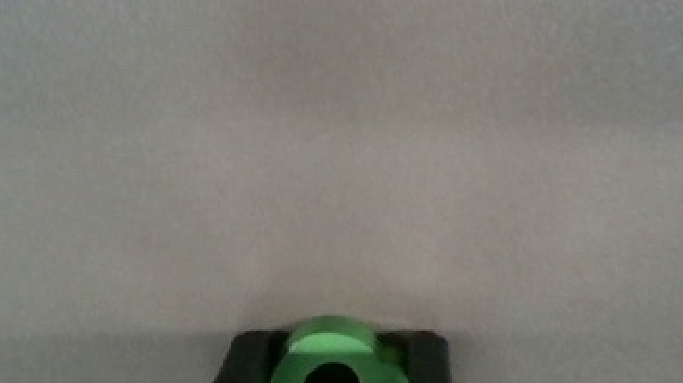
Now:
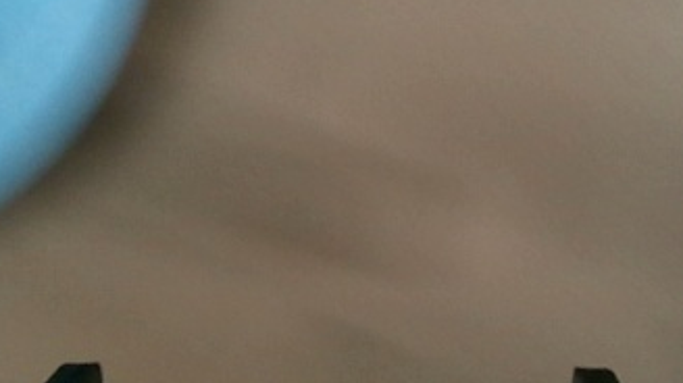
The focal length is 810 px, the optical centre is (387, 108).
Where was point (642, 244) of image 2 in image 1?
out of view
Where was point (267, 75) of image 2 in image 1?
out of view
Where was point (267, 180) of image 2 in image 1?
out of view
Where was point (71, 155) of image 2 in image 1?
out of view
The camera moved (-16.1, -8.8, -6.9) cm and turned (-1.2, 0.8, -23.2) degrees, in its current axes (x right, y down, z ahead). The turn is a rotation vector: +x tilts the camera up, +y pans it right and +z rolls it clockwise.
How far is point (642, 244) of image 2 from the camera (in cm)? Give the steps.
Match in image 1: out of view, so can't triangulate
Estimated depth ~ 21.2 cm
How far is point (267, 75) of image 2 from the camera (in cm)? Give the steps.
Match in image 1: out of view, so can't triangulate
Estimated depth ~ 20.7 cm
